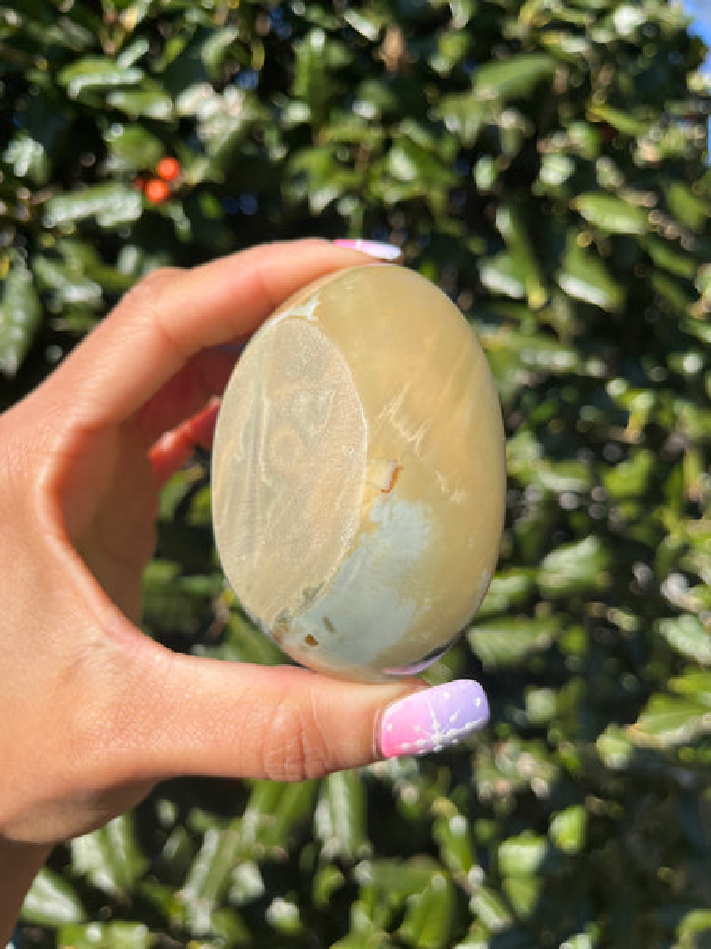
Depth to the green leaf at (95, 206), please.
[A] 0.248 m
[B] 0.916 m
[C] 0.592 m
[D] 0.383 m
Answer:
[C]
